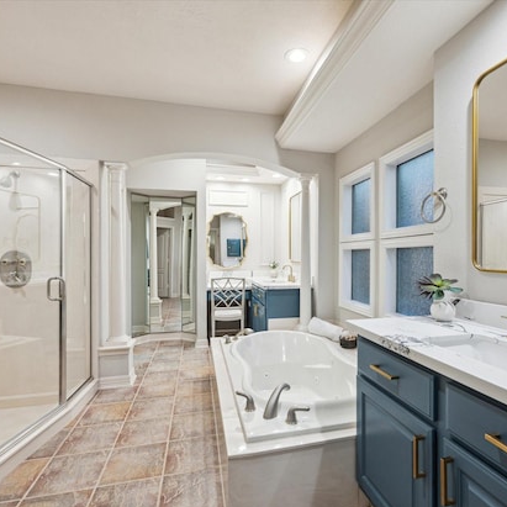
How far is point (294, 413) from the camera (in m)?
1.560
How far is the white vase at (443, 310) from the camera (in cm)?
144.2
